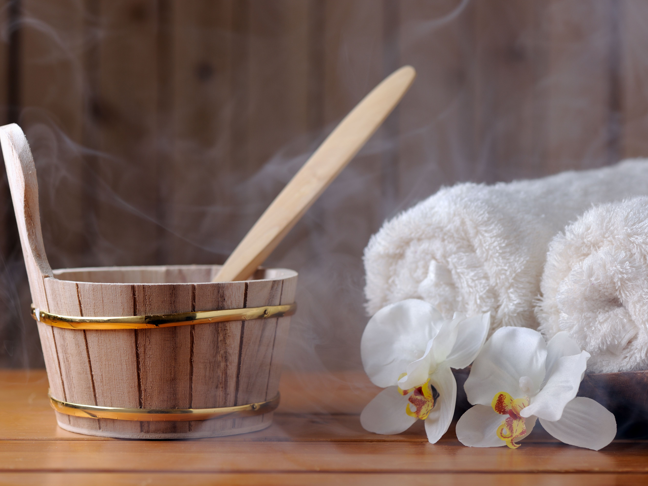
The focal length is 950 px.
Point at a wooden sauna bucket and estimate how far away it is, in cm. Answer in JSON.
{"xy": [150, 337], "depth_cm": 52.9}
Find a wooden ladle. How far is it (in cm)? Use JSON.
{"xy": [316, 175], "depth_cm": 61.1}
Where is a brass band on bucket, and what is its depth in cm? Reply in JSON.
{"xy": [159, 319], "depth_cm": 52.6}
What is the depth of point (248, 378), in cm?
55.8
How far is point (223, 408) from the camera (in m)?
0.55
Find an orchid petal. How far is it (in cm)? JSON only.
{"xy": [397, 339], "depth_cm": 58.5}
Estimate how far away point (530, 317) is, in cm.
60.2
